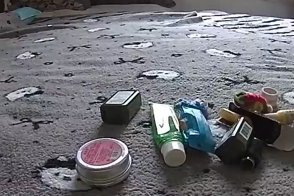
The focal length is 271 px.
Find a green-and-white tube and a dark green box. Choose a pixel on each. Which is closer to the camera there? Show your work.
Green-and-white tube: at (168, 132), depth: about 37.6 cm
Dark green box: at (120, 106), depth: about 41.7 cm
Comparison: 37.6 < 41.7
Closer: green-and-white tube
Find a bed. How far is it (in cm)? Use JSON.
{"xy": [202, 57], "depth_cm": 69.6}
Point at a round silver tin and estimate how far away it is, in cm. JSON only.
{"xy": [103, 161], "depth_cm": 30.9}
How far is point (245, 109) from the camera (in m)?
0.401
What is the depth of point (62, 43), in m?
0.878
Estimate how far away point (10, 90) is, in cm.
56.8
